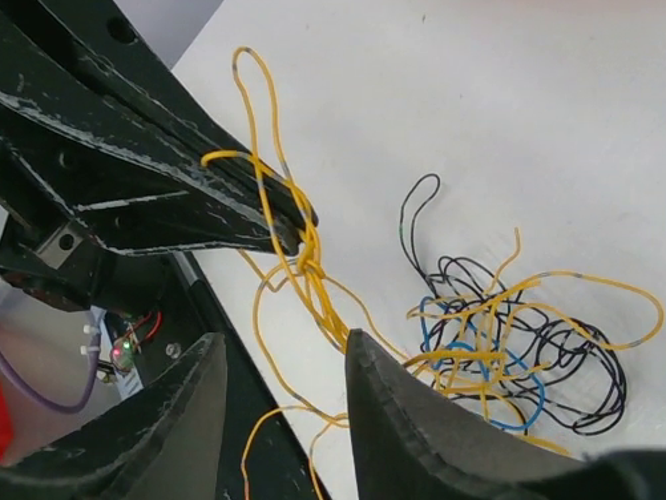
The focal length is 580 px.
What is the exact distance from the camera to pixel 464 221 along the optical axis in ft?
1.191

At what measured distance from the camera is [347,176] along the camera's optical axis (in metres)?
0.437

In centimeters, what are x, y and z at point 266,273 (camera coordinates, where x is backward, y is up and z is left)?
(-44.7, -1.8, 5.3)

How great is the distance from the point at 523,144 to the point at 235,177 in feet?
0.798

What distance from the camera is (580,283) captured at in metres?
0.309

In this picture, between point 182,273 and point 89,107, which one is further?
point 182,273

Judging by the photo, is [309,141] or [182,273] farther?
[182,273]

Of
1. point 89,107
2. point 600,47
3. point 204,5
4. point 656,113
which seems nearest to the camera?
point 89,107

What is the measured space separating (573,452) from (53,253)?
25.0 cm

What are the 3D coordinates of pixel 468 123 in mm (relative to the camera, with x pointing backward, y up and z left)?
(-390, 83, -88)

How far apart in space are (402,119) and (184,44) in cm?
41.2

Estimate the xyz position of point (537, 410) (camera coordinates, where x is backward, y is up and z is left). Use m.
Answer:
(-0.296, -0.082, -0.103)

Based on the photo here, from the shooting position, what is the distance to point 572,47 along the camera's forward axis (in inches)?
14.39

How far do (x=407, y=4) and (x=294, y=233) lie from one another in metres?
0.360

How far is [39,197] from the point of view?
198 mm

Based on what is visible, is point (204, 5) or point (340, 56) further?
point (204, 5)

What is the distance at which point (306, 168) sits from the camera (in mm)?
467

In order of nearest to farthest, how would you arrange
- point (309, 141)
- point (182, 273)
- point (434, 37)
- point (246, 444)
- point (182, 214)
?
point (182, 214) < point (246, 444) < point (434, 37) < point (309, 141) < point (182, 273)

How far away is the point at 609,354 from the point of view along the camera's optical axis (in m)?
0.288

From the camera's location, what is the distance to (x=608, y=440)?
0.274 meters

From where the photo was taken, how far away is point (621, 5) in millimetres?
357

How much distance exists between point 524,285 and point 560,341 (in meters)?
0.037
